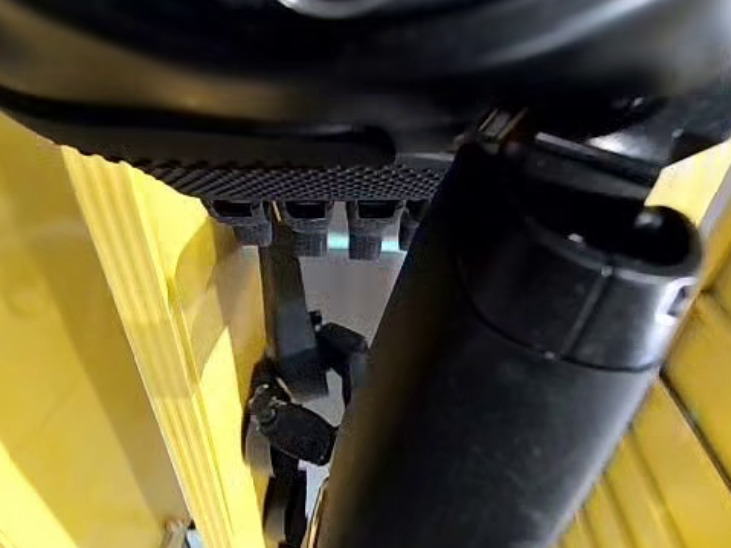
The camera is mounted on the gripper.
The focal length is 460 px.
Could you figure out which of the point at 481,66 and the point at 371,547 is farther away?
the point at 371,547
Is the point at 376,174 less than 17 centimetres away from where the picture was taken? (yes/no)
yes
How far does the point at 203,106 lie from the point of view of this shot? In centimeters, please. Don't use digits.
six centimetres
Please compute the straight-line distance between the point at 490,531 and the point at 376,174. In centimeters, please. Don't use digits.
six centimetres
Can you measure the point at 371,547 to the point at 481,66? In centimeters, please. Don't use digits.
eight centimetres
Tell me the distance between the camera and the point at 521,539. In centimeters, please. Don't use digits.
eight centimetres
